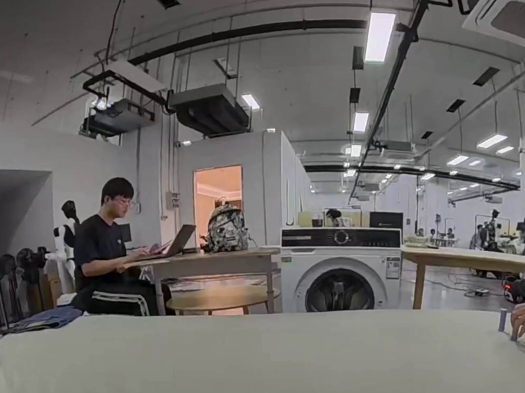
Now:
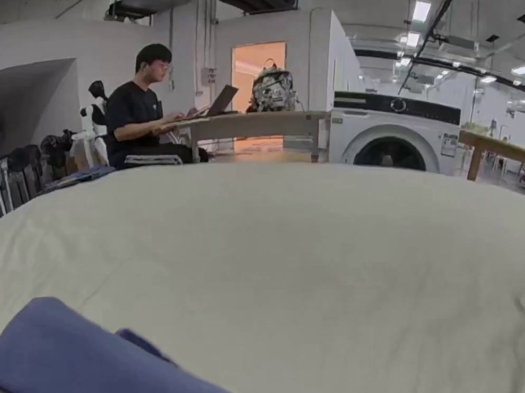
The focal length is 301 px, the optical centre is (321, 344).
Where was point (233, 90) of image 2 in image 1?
[191, 228]
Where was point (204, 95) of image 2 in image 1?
[169, 220]
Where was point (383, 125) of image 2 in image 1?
[329, 259]
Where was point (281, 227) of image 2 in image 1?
out of view
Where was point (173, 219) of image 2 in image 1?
out of view
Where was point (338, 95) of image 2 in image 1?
[285, 233]
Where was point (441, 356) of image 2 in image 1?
out of view
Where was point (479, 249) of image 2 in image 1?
out of view
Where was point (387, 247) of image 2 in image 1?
out of view
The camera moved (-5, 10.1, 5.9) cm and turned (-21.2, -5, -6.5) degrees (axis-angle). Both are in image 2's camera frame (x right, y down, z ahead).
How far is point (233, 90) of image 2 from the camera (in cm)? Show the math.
Same point in image 1: (191, 228)
Lens distortion: too large to triangulate
Estimated depth: about 128.7 cm
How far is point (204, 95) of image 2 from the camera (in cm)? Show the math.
Same point in image 1: (169, 220)
Lens distortion: too large to triangulate
Estimated depth: about 429.7 cm
